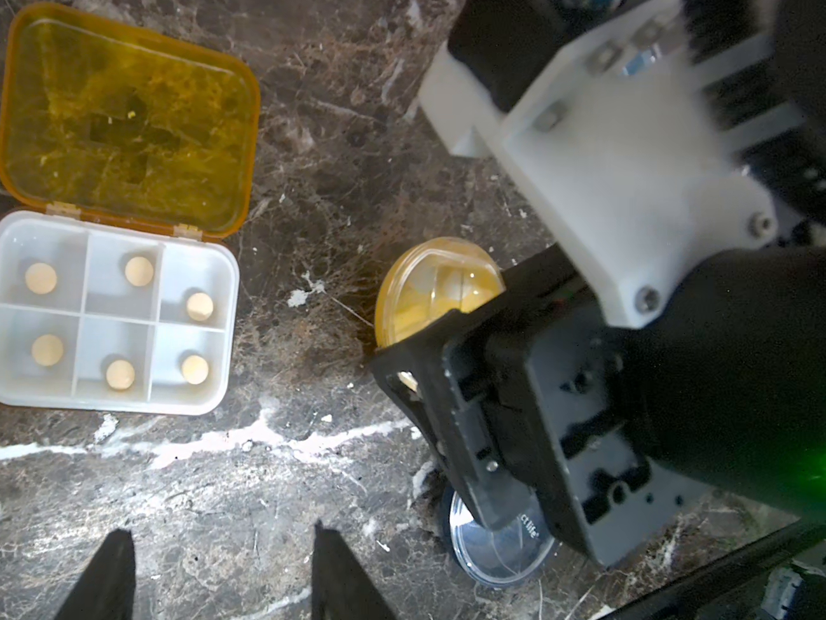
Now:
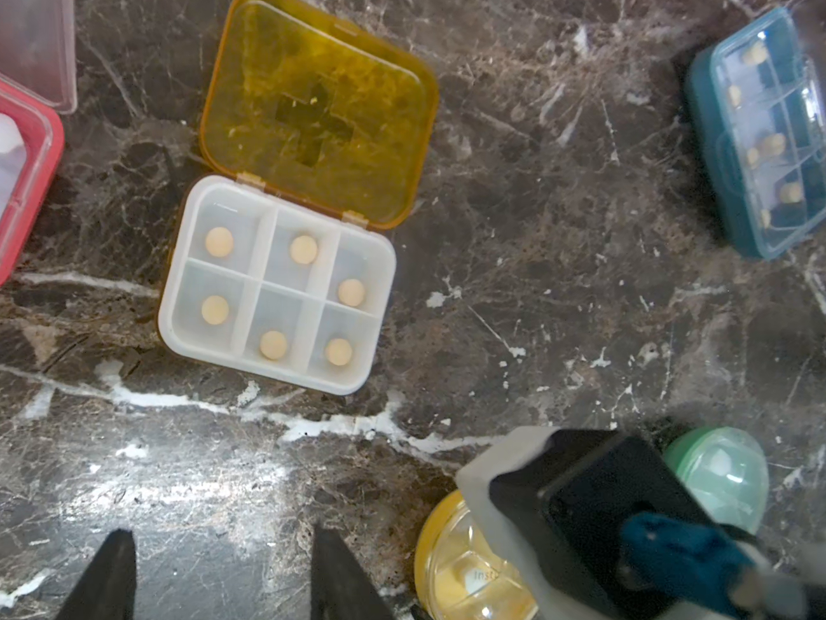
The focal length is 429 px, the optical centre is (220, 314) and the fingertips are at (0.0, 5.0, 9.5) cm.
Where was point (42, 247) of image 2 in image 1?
out of view
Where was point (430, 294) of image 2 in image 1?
[290, 293]
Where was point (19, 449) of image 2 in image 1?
out of view
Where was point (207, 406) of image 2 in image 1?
[61, 449]
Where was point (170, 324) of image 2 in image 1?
out of view
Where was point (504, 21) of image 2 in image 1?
[329, 4]
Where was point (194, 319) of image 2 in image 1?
[24, 364]
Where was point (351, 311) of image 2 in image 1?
[200, 326]
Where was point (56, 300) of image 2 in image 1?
out of view
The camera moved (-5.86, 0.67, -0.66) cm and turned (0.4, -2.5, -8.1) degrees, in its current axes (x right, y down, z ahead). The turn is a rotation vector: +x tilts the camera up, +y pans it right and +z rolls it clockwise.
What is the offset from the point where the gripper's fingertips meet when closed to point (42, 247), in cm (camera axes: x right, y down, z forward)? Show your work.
Match in image 1: out of view, so can't triangulate
Estimated depth ≈ 16.5 cm
Right of the camera ≈ -6.9 cm
Down from the camera ≈ -2.4 cm
Offset = (right, down, depth) - fingertips = (-6.9, -2.4, 16.5) - (0.0, 5.0, 9.5) = (-6.9, -7.4, 7.0) cm
Between the fingers? no
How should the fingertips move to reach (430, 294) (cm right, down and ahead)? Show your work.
Match in image 1: (290, 293)
Lens distortion: small
Without the rotation = (290, 293) rotated by (-0.4, 2.5, 8.1) degrees = (311, 307)
Parallax in x = 311 - 430 = -119 px
Pixels from centre = 311 - 220 = 91 px
Depth = (focal length * move right - pixels from centre * move ahead) / parallax = (429 * (-5.86) - 91 * (-0.66)) / (-119) = (-2513.94 - (-60.06)) / (-119) = -2453.88 / (-119) = 20.6 cm
Right of the camera = (x - centre x) * depth / focal length = (430 - 220) * 20.6 / 429 = 10.1 cm
Down from the camera = (y - centre y) * depth / focal length = (294 - 314) * 20.6 / 429 = -1.0 cm
Offset = (right, down, depth) - fingertips = (10.1, -1.0, 20.6) - (0.0, 5.0, 9.5) = (10.1, -6.0, 11.1) cm
Between the fingers? no
